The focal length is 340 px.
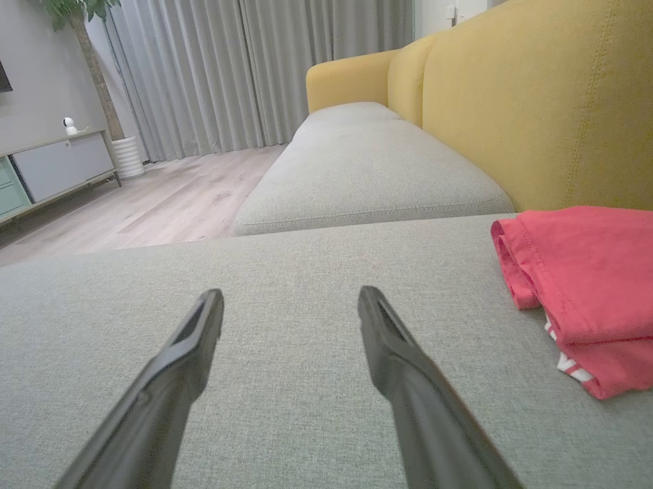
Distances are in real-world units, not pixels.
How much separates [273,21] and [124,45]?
5.188 ft

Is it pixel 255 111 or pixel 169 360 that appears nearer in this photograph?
pixel 169 360

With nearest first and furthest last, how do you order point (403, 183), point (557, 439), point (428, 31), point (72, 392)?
1. point (557, 439)
2. point (72, 392)
3. point (403, 183)
4. point (428, 31)

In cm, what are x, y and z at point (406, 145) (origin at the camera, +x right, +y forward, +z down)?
(21.2, 95.8, -26.7)

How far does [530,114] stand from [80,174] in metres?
2.836

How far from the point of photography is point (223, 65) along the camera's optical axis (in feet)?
11.185

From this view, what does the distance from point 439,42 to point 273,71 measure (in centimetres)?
250.7

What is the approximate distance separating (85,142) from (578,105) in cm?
300.0

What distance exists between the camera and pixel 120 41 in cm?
333.2

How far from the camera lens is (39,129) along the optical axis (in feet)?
7.592

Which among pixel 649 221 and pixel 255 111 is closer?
pixel 649 221

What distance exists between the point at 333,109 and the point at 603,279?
229.6 centimetres

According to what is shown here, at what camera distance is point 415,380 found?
73 mm

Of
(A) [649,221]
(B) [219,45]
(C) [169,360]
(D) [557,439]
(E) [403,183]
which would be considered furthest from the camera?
(B) [219,45]

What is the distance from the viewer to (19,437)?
19.9 centimetres

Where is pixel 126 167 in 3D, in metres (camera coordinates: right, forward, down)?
(-1.910, 3.054, -0.746)

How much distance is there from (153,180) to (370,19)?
245.3 centimetres

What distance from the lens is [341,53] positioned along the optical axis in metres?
3.353

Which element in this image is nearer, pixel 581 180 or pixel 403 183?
pixel 581 180

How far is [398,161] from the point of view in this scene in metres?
0.801

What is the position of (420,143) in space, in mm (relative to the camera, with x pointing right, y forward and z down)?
(252, 969, -273)

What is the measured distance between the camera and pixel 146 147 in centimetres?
379.4

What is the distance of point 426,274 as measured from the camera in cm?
33.0
